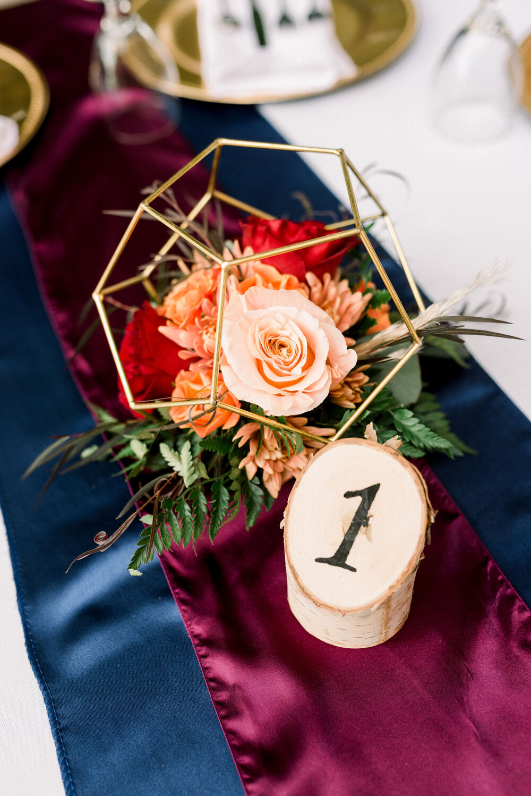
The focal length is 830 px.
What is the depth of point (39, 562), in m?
0.657
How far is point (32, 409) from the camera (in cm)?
76.0
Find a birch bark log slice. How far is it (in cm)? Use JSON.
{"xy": [374, 551], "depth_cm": 51.0}
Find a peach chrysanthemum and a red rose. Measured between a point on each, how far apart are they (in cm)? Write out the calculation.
Peach chrysanthemum: pixel (276, 453), depth ≈ 55.8 cm
Red rose: pixel (294, 235), depth ≈ 56.5 cm
Gap in the image plane ≈ 14.9 cm
Depth gap = 56.5 - 55.8 = 0.7 cm
Total distance = √(gap in the image plane² + depth gap²) = √(14.9² + 0.7²) = 14.9 cm
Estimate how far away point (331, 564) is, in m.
0.513
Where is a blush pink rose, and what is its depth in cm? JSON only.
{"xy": [281, 351], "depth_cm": 51.3}
